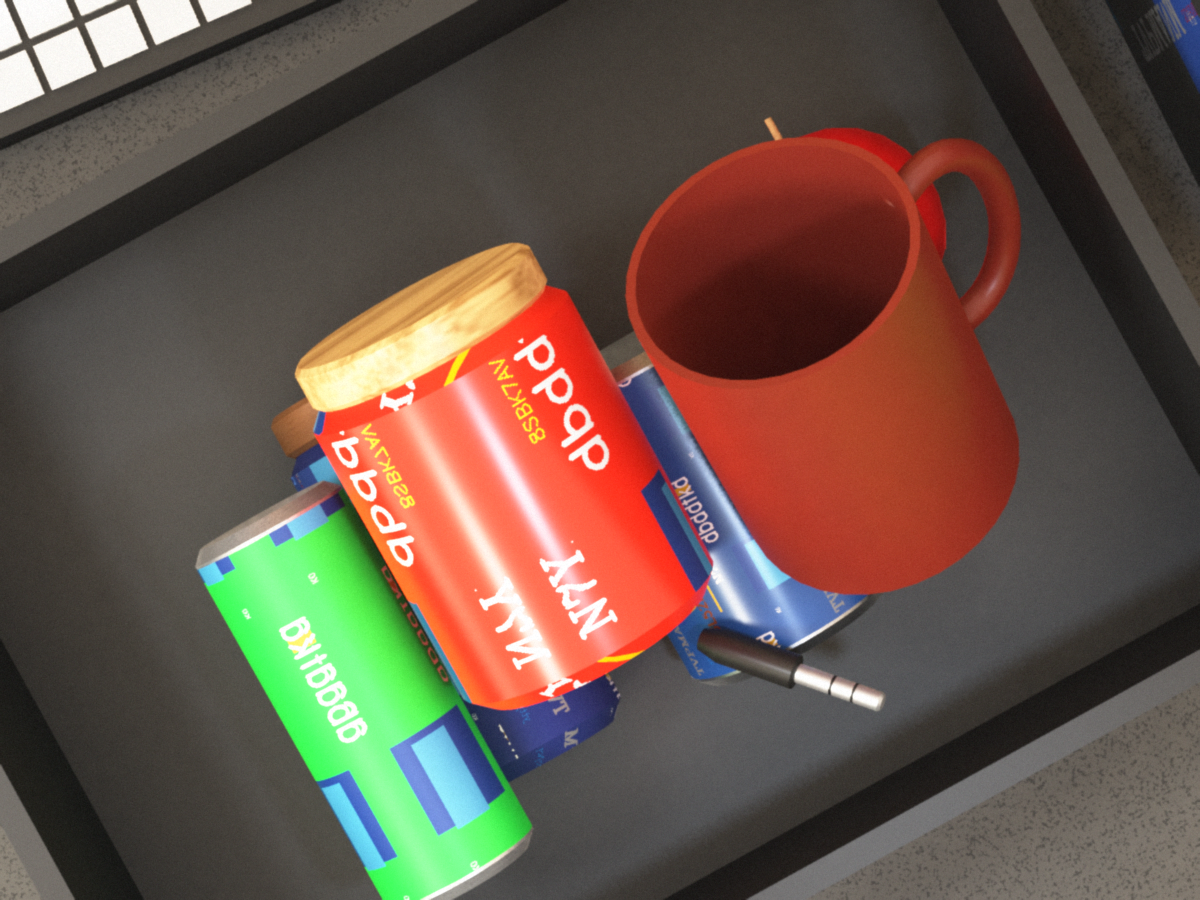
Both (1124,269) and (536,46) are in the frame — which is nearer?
(1124,269)

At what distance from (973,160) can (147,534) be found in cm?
32.8

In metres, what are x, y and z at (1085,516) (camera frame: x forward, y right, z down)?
(1.278, 0.165, 0.023)

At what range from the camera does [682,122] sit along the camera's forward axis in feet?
4.196

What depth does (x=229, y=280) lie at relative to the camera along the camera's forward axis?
1278 mm

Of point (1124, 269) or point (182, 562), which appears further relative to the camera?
point (182, 562)

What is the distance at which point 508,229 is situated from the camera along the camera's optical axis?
4.195 ft

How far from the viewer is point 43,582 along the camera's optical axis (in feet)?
4.192

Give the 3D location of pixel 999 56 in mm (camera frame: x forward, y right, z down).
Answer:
(1215, 129, -127)

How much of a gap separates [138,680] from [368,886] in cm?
10.5

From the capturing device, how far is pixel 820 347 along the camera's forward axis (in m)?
1.191

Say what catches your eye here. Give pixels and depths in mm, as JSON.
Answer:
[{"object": "jar", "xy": [505, 479], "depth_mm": 1122}, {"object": "mug", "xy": [860, 421], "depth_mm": 1084}]

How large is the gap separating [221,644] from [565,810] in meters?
0.129

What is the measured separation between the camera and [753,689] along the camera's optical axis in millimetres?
1277

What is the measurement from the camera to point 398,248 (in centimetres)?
127.9

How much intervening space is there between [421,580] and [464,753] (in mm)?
72

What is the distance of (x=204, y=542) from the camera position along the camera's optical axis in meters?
1.278
